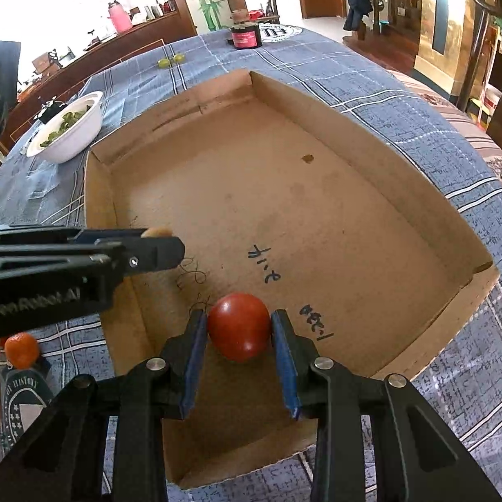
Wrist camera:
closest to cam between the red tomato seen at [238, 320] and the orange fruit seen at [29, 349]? It looks like the red tomato is nearer.
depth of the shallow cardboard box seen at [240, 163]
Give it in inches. Maybe 8.1in.
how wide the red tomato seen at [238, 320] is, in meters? About 0.031m across.
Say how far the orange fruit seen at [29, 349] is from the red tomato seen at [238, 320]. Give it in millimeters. The distance is about 185mm.
